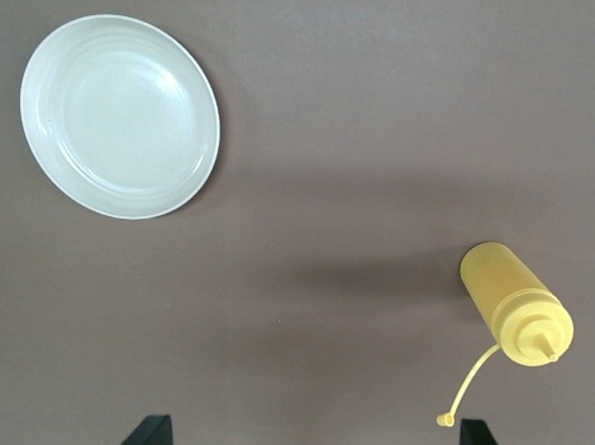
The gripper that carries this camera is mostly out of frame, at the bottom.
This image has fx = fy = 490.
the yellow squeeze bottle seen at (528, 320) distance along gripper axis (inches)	9.1
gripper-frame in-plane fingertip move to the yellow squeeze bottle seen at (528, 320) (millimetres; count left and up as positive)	(-156, -23)
